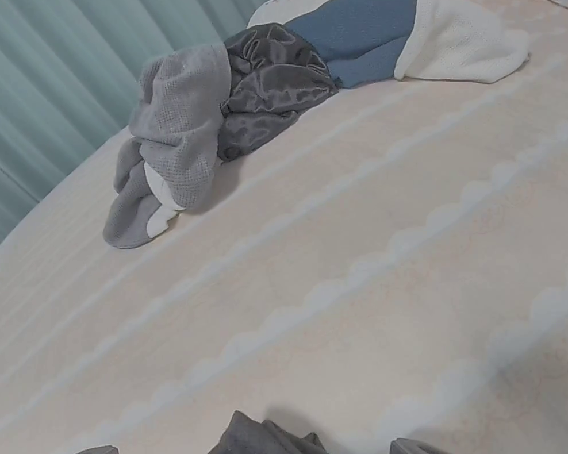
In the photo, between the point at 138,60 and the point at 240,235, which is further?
the point at 138,60

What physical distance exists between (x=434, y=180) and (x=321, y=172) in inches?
3.49

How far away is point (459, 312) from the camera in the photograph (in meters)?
0.12

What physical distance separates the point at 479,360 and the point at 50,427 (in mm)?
299

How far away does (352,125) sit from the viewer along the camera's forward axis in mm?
284

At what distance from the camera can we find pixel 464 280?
13.6 centimetres

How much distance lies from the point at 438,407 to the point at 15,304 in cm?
59.3

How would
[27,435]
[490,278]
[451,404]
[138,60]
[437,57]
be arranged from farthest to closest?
[138,60]
[437,57]
[27,435]
[490,278]
[451,404]

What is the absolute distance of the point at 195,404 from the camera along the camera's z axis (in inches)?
5.45

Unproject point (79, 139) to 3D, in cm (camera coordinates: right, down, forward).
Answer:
(-94.4, -46.5, 124.1)

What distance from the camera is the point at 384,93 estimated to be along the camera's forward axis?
0.31 metres

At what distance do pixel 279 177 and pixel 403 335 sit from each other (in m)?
0.17

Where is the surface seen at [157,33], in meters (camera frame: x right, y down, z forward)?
(-0.509, -0.872, 1.162)

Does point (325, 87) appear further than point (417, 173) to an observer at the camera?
Yes

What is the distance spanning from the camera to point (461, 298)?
0.13 meters

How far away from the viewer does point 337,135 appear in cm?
28.0

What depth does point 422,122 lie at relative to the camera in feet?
0.80

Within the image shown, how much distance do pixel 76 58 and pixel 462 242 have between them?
1.54m

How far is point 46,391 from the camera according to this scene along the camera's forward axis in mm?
192

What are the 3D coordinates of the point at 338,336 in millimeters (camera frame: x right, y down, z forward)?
(28, 52, 140)

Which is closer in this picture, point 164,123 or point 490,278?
point 490,278

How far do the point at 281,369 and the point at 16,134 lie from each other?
65.05 inches

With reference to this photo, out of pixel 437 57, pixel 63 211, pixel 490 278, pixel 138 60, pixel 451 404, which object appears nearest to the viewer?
pixel 451 404
